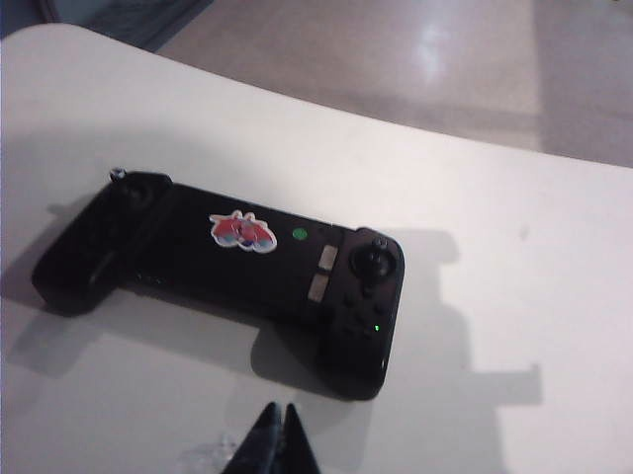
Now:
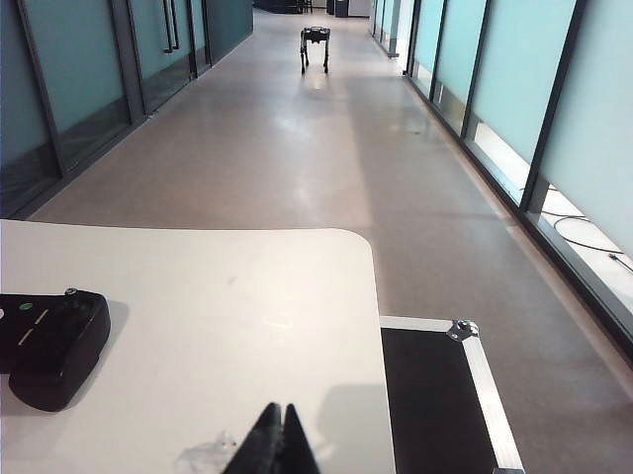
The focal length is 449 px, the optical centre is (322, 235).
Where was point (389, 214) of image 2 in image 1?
[562, 104]
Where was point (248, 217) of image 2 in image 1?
[396, 78]
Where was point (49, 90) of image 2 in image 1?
out of view
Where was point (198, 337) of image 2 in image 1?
[502, 319]
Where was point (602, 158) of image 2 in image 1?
out of view
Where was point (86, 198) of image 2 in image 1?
[228, 25]
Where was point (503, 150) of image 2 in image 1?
out of view
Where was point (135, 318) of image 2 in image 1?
[414, 267]
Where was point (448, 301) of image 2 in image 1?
hidden
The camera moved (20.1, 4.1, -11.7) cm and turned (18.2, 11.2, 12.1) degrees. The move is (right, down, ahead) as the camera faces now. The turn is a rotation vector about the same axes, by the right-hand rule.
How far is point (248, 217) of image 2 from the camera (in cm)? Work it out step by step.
Match in image 1: (396, 78)
Lens distortion: small
Without the rotation = (396, 78) rotated by (-18.2, -11.2, -12.1) degrees = (288, 225)
Parallax in x = 288 - 248 = 40 px
Pixels from centre = 288 - 322 = -34 px
Depth = (focal length · move right - pixels from centre · move ahead) / parallax = (449 · 20.1 - (-34) · (-11.7)) / 40 = (9024.9 - 397.8) / 40 = 8627.1 / 40 = 215.7 cm
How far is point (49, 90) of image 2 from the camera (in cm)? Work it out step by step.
Match in image 1: out of view, so can't triangulate
Depth ≈ 228.1 cm
